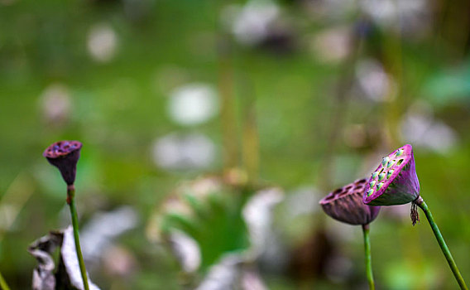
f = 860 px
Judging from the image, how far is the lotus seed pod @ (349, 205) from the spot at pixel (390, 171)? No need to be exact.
about 14cm
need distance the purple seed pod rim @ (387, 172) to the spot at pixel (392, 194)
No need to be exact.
about 3cm
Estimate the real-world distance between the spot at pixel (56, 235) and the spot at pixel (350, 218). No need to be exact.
about 48cm
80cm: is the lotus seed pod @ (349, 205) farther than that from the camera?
yep
